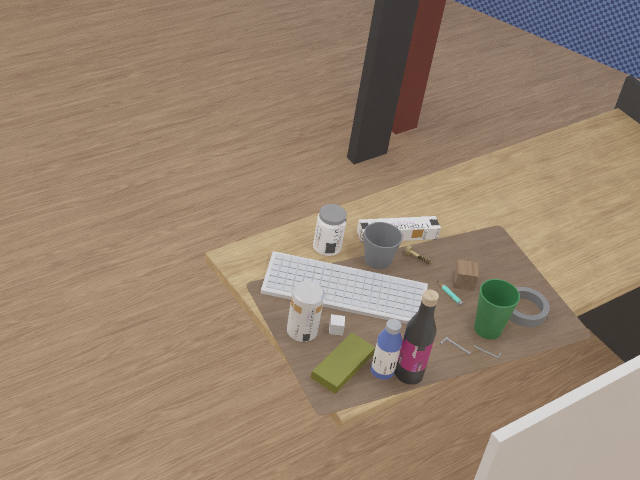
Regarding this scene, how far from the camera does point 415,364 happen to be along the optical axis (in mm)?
2104

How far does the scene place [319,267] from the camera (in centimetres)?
234.8

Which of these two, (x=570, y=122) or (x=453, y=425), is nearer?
(x=453, y=425)

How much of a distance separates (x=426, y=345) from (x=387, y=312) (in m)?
0.216

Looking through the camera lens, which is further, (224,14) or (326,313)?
(224,14)

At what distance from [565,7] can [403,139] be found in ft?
3.807

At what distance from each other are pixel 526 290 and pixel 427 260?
23.4 cm

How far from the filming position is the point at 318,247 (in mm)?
2391

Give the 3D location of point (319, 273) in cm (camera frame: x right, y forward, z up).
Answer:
(-0.1, 233.3, -7.5)

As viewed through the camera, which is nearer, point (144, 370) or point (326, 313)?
point (326, 313)

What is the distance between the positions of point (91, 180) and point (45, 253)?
39.7 centimetres

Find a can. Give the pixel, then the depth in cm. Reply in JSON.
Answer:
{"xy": [305, 311], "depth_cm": 212.9}

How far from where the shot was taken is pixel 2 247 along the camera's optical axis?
3358 millimetres

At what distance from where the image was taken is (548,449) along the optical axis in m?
1.766

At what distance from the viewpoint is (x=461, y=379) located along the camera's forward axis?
10.454ft

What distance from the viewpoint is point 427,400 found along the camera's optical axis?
10.195ft

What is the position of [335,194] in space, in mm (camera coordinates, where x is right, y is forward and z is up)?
(56, 3771, 164)

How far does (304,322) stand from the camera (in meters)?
2.151
